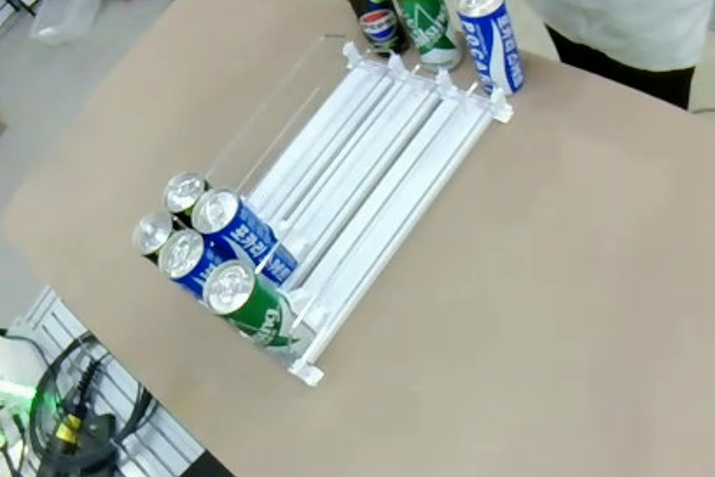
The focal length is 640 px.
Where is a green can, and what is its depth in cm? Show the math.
Location: (240, 294)
Opposite edges: (239, 330), (277, 288)
Span in pixels = √((277 − 239)² + (330 − 288)²) = 57 px
True span ≈ 5.1 cm
Distance = focal length × true span / span in pixels = 640 × 5.1 / 57 = 57.3 cm
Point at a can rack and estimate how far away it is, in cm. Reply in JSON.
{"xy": [367, 163], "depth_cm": 71.9}
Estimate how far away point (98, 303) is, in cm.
82.3
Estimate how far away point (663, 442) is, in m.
0.498
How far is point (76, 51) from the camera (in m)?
2.967
